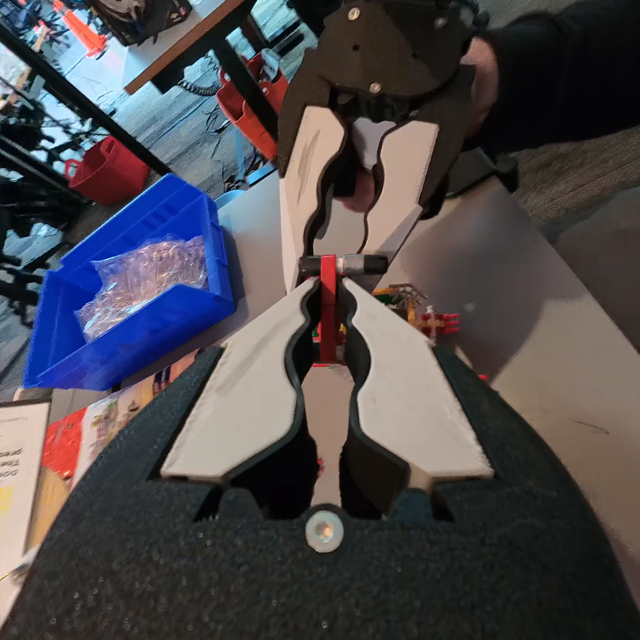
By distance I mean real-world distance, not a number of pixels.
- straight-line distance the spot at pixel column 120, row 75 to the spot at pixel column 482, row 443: 497.9 centimetres
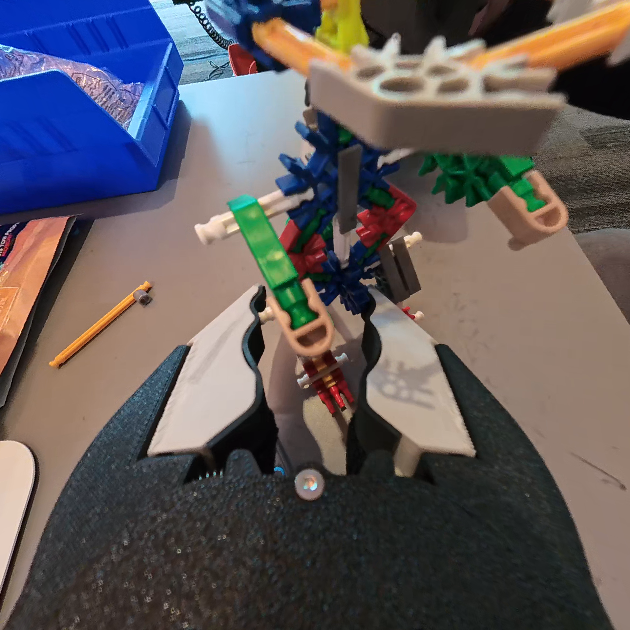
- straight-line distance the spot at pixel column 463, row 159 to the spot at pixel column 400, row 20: 16.1 centimetres
